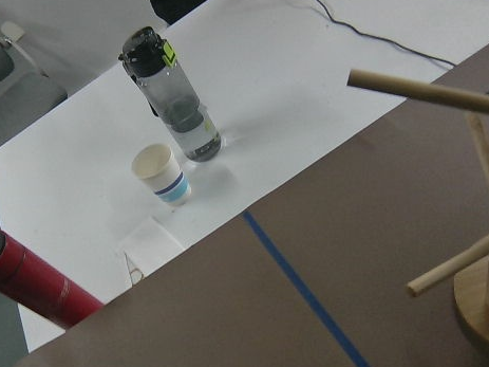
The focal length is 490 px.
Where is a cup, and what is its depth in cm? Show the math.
Pixel: (156, 166)
Opposite edges: (142, 150), (188, 197)
Apparent size = sqrt((188 - 142)^2 + (197 - 150)^2) = 66 px
True size: about 10.4 cm
Distance = focal length * true size / apparent size = 490 * 10.4 / 66 = 77.2 cm
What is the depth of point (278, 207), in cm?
58.4
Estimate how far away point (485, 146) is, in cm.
33.7
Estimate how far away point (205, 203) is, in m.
0.78
